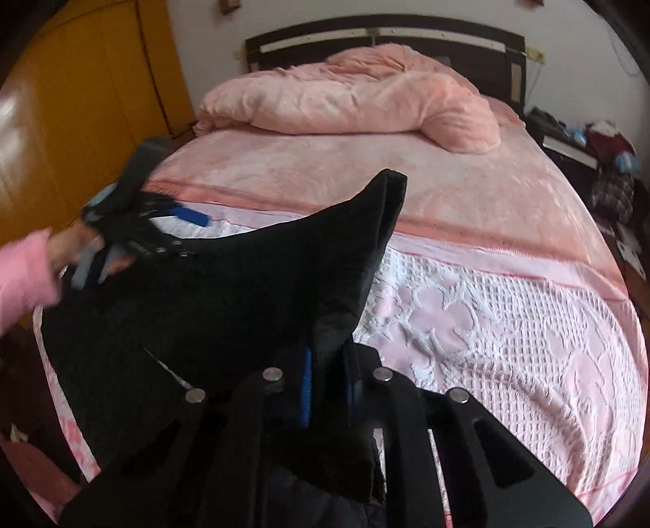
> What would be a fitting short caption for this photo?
Handling black cloth by a pink bed
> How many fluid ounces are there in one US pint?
16 fluid ounces
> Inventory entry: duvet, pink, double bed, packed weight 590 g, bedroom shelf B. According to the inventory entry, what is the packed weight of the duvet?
The duvet's packed weight is 590 g.
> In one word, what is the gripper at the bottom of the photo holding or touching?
Fabric
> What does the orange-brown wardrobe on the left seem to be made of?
Varnished wood
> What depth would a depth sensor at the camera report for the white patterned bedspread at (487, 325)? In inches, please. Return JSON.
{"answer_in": 10.0}
